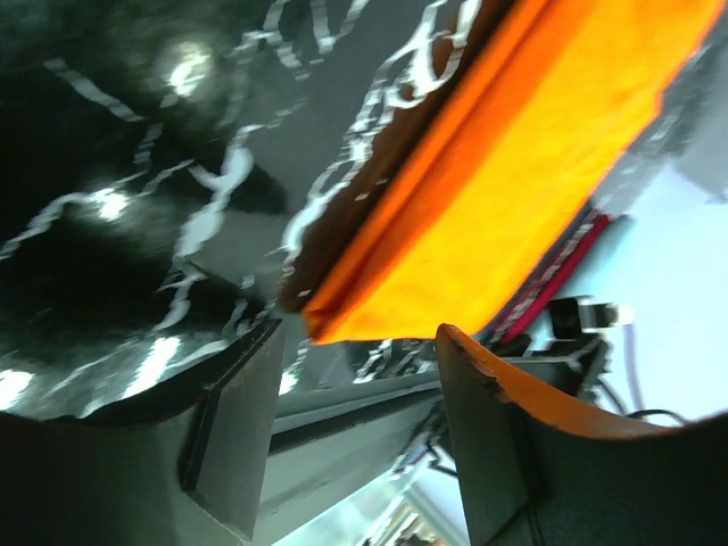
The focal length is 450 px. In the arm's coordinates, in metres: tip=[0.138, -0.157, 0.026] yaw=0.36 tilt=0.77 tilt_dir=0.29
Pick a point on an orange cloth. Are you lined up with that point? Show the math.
Orange cloth: at (476, 247)
Going straight down, the gripper lands at: (337, 313)
Offset right in the image ≈ 0.093 m
Offset up in the image ≈ -0.038 m (measured in the arm's xy plane; from this camera angle, the point appears above the landing spot)
Image right, in the arm's axes = (cos(yaw), sin(yaw)) = (cos(0.36), sin(0.36)) = (0.936, 0.352)
Image up, in the arm's axes = (-sin(yaw), cos(yaw)) = (-0.352, 0.936)
Move = offset right × image right + offset up × image up = 0.093 × (0.936, 0.352) + (-0.038) × (-0.352, 0.936) = (0.100, -0.003) m
Goal = tip + move = (0.138, -0.157) + (0.100, -0.003) = (0.238, -0.160) m
Distance to move = √(0.100² + (-0.003)²) = 0.100 m
Lined up (within 0.02 m)? 0.100 ≥ 0.02, so no
